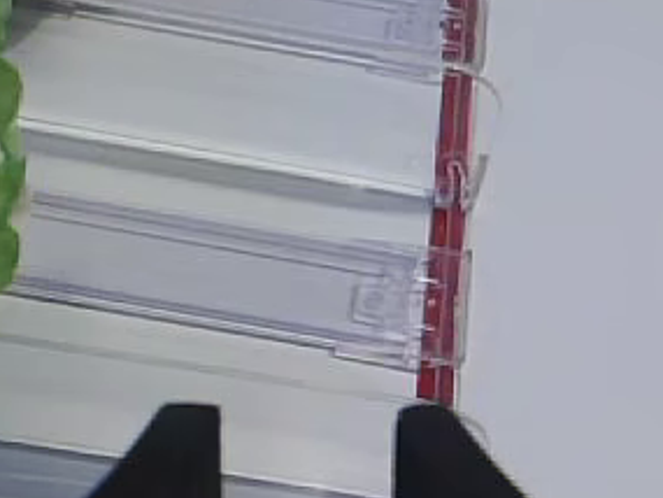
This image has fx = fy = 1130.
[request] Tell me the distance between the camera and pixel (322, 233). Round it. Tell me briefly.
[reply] 35 centimeters from the camera.
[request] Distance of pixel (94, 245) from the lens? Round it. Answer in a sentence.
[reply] It's 33 centimeters away.
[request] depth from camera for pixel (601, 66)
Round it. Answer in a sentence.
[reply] Pixel (601, 66) sits about 40 centimeters away.
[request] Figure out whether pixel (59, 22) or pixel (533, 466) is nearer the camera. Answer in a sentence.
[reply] The nearer one is pixel (533, 466).
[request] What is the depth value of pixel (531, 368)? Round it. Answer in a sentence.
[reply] It's 33 centimeters away.
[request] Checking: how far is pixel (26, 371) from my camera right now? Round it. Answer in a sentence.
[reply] It's roughly 31 centimeters from the lens.
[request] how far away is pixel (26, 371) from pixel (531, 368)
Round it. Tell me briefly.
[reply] Somewhere around 14 centimeters.
